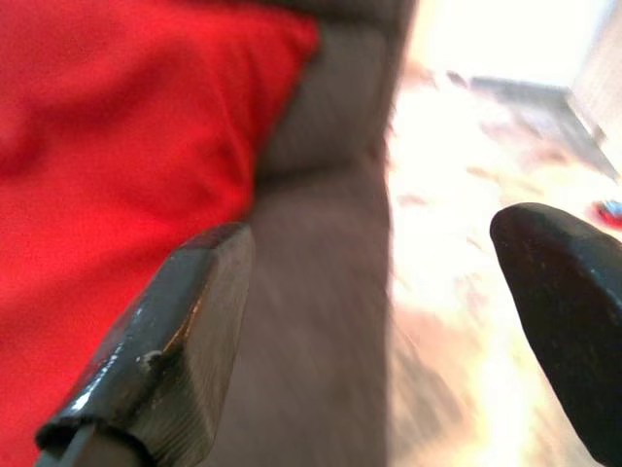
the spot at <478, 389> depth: 87.1 centimetres
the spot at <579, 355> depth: 6.8 centimetres
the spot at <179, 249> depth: 7.7 centimetres
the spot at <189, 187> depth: 38.8 centimetres
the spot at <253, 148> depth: 44.9 centimetres
